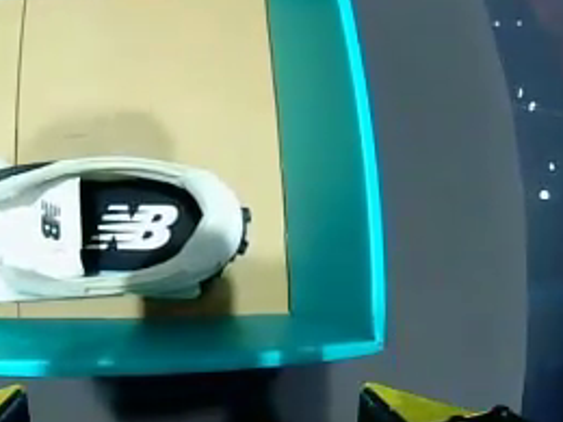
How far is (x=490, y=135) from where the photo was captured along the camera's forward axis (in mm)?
456

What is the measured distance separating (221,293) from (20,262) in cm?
16.3

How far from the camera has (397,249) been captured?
402mm

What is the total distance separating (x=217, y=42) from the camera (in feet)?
1.197

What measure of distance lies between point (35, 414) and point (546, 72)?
6.014 ft

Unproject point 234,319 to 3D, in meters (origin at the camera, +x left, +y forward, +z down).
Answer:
(0.032, 0.319, 0.077)

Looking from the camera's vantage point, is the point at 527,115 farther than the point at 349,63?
Yes

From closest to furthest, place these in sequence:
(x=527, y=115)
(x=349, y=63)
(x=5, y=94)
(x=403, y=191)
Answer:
(x=349, y=63)
(x=5, y=94)
(x=403, y=191)
(x=527, y=115)

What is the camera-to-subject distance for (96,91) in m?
0.332

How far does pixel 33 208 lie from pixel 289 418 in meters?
0.260

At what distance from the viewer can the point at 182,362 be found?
7.84 inches

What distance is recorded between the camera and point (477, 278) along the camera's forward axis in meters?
0.427

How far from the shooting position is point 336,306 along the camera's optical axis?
0.276 meters

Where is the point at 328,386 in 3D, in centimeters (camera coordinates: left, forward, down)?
(-4.3, 36.6, 14.5)

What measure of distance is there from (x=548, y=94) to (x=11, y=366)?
1.790 meters

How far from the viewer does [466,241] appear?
428 mm

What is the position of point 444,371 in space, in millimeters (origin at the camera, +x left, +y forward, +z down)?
(-162, 404, 149)

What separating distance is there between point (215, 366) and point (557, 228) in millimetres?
1541

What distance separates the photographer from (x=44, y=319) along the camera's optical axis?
0.295 metres

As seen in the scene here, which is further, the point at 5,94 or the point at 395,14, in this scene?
the point at 395,14

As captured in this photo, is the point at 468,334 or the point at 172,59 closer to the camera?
the point at 172,59

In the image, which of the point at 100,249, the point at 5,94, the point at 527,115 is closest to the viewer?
the point at 100,249

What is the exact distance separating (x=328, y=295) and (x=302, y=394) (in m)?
0.120
